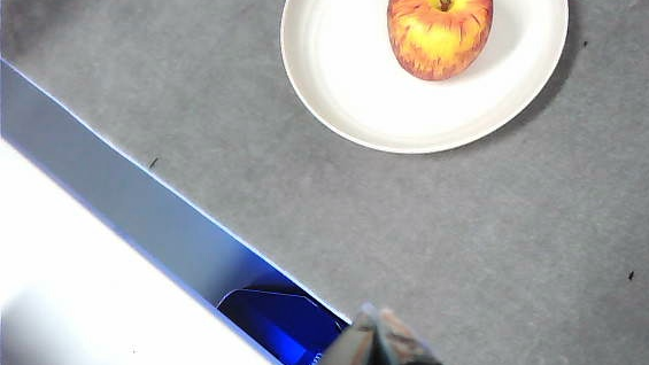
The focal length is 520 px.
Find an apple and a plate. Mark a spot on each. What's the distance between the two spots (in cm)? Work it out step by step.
Apple: pixel (441, 15), depth ~ 31.7 cm
Plate: pixel (345, 64), depth ~ 39.1 cm
Difference across the image ~ 6.4 cm
Depth difference = 39.1 - 31.7 = 7.4 cm
Straight-line distance = sqrt(difference across the image**2 + depth difference**2) = sqrt(6.4**2 + 7.4**2) = 9.8 cm
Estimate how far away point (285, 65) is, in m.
0.38
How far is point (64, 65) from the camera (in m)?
0.44
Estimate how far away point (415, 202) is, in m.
0.36
